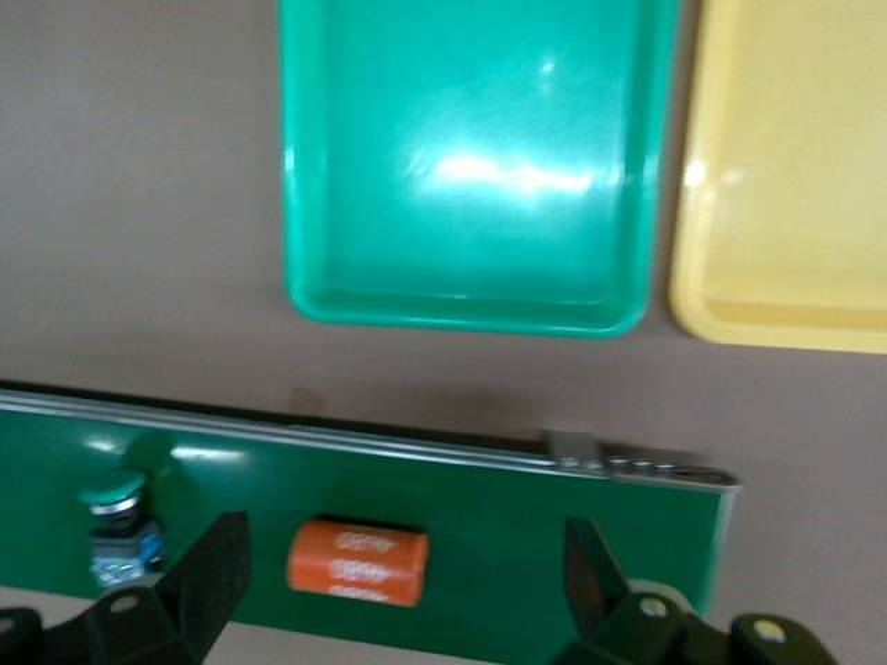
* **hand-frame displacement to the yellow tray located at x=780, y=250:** Right: 9.4 inches, up: 3.7 inches and forward: 8.1 inches
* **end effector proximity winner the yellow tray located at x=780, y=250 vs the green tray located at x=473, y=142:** The green tray
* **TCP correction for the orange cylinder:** Left: 2.3 inches and down: 4.2 inches
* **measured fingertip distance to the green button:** 12.1 inches
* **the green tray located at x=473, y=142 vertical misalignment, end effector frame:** Up: 6.6 inches
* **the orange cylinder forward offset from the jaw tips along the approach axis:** 6.7 inches
